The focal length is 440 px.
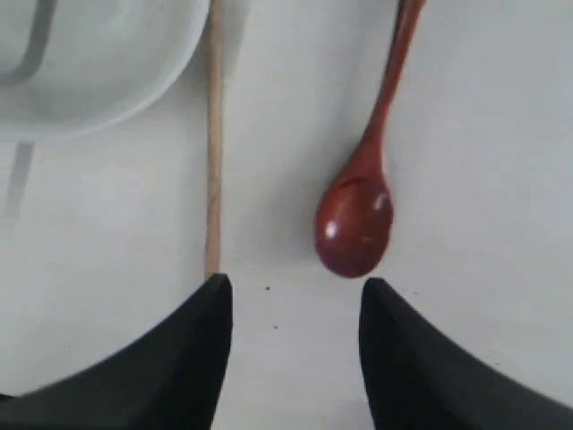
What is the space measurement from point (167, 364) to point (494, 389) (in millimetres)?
51

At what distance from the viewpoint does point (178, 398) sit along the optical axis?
0.070 m

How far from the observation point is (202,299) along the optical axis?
9.9 cm

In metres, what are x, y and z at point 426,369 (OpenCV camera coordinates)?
(0.023, 0.029, 0.074)

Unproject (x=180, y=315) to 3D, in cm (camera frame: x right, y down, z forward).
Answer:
(-2.2, 2.4, 9.1)

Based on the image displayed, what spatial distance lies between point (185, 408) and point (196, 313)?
21 millimetres

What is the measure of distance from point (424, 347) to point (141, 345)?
0.051m

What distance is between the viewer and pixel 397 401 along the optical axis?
0.086 metres

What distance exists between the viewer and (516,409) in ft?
0.199

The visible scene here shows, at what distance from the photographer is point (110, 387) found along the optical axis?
2.50 inches

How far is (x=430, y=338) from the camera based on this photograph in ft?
0.285

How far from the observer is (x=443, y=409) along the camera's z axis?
0.063 m

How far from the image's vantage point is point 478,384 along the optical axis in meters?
0.069

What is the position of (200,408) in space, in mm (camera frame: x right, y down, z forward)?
(-16, 41, 87)

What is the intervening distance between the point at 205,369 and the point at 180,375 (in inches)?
0.71

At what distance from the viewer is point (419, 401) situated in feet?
0.240

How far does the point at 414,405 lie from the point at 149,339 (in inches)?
1.90
